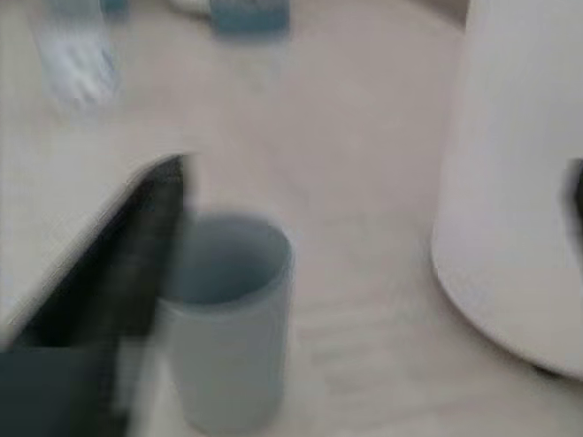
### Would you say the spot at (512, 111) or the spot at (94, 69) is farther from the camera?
spot at (94, 69)

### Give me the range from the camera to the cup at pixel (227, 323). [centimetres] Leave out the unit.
26.8

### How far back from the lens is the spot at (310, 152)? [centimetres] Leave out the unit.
57.8

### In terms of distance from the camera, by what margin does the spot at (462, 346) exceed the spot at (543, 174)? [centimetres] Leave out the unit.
8.3

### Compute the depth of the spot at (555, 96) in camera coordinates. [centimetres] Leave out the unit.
27.0

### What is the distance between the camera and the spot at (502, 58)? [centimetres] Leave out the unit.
29.6

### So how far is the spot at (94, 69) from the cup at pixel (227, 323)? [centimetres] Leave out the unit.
45.5

